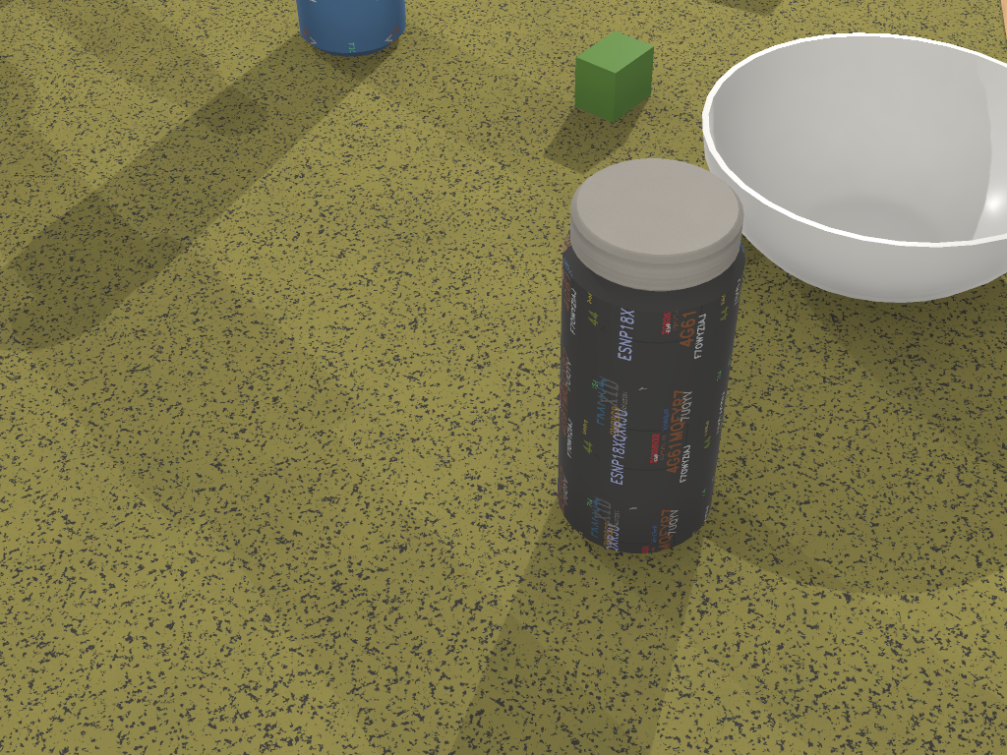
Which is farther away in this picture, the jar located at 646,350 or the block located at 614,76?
The block is deeper.
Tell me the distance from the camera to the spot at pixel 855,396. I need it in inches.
Close to 23.0 inches.
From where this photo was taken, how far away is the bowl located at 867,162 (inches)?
Depth: 27.2 inches.
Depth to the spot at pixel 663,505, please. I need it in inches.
The camera is 19.6 inches from the spot at pixel 663,505.
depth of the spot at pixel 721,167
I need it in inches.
23.4 inches from the camera.
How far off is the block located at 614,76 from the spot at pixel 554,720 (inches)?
Looks like 14.9 inches.
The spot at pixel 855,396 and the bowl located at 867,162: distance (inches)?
Somewhere around 6.4 inches.
